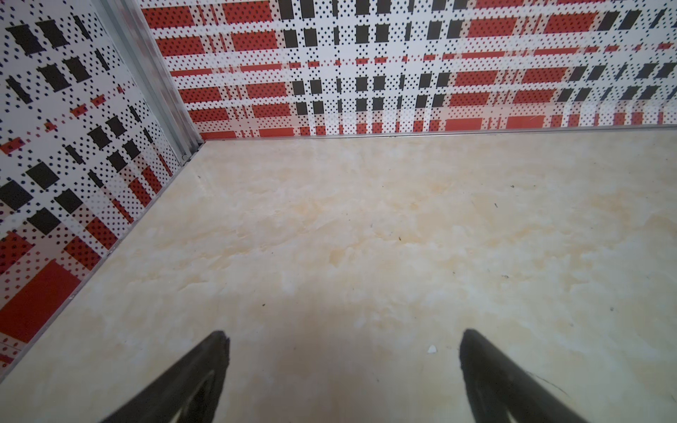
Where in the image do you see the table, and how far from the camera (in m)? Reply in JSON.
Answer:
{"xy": [366, 219], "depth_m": 0.278}

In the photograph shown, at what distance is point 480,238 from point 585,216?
12.8cm

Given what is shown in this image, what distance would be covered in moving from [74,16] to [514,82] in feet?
2.093

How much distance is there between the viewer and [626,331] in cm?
18.3

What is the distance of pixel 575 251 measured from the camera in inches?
9.23

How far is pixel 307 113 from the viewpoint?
1.463 ft

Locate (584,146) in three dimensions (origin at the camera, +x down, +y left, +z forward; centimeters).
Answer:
(-9.0, -36.7, 36.4)

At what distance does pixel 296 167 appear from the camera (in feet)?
1.184

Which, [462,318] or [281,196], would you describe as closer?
[462,318]

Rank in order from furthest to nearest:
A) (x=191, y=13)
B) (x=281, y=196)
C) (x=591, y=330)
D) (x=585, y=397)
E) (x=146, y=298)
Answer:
(x=191, y=13) > (x=281, y=196) > (x=146, y=298) > (x=591, y=330) > (x=585, y=397)

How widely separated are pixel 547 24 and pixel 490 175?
24.8 cm

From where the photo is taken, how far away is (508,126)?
461mm

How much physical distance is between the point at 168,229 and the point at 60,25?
0.252 meters

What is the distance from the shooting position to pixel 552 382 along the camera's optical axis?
6.42 inches

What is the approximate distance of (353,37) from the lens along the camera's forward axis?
370 millimetres

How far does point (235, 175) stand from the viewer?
1.161ft

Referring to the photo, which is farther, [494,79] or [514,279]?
[494,79]

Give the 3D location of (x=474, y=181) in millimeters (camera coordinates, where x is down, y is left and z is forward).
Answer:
(-34, -175, 318)
